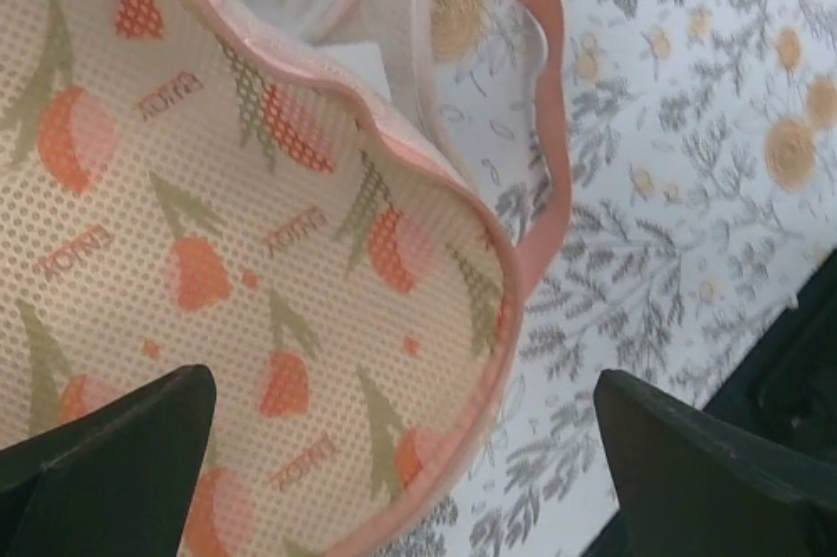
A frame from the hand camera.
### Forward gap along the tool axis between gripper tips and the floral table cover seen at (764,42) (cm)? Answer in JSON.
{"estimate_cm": 24.7}

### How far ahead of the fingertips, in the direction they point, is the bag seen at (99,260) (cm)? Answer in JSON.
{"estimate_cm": 5.6}

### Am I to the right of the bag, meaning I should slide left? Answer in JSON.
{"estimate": true}

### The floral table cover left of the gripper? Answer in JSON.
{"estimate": false}

